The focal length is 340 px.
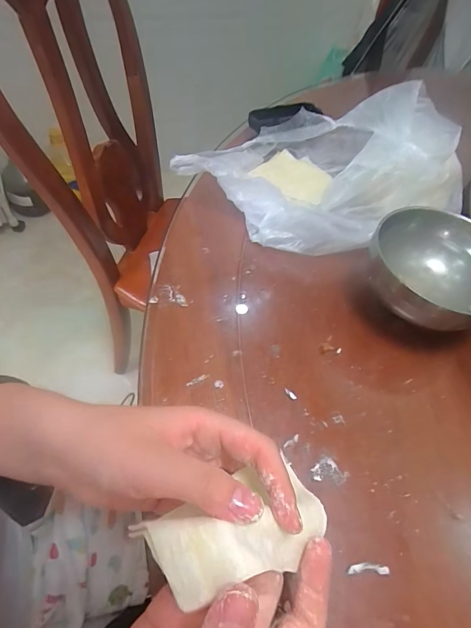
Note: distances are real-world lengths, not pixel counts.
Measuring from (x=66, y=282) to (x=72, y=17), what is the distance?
811mm

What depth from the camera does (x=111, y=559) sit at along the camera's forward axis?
33.8cm

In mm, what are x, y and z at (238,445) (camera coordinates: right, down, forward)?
(1, 71, 183)

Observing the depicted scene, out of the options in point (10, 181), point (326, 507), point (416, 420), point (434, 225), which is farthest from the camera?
point (10, 181)

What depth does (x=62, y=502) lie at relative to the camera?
1.091ft

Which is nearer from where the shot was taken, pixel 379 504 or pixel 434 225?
pixel 379 504

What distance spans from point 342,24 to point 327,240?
95.0cm

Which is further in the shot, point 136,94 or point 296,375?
point 136,94

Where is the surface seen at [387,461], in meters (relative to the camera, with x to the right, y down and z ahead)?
(0.111, 0.108, 0.251)

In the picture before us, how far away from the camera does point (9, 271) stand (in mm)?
1036

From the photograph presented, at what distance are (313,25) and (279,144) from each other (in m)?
0.73

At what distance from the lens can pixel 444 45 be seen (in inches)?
26.19

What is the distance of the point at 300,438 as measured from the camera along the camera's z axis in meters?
0.25

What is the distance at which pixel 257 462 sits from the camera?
0.18 meters

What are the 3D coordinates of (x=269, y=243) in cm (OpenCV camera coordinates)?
(3.4, -7.2, 35.0)

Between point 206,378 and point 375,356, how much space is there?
0.15 m

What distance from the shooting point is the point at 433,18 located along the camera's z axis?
0.63m

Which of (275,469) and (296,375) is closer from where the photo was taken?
(275,469)

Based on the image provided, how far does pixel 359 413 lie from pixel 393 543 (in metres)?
0.08

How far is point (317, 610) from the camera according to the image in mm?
164

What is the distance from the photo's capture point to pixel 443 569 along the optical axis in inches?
8.50

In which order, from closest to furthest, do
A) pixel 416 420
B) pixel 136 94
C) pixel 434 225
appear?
pixel 416 420 → pixel 434 225 → pixel 136 94
